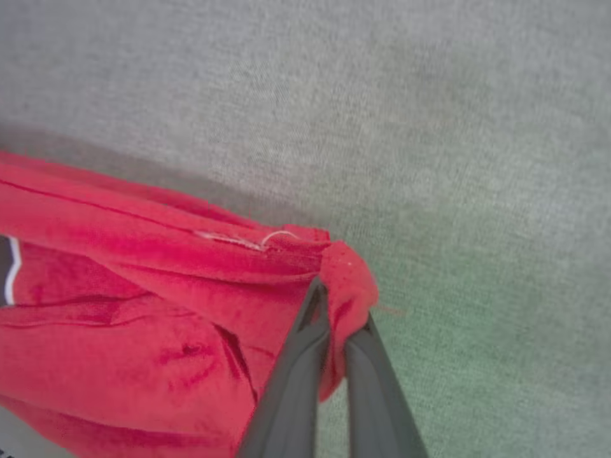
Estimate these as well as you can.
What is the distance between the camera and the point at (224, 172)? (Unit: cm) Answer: 14.1
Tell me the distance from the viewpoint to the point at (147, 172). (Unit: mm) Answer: 148
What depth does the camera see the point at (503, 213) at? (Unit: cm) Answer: 12.2
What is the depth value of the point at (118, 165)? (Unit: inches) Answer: 5.9
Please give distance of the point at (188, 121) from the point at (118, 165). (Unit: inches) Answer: 1.5
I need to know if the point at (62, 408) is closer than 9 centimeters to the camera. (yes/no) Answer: No.
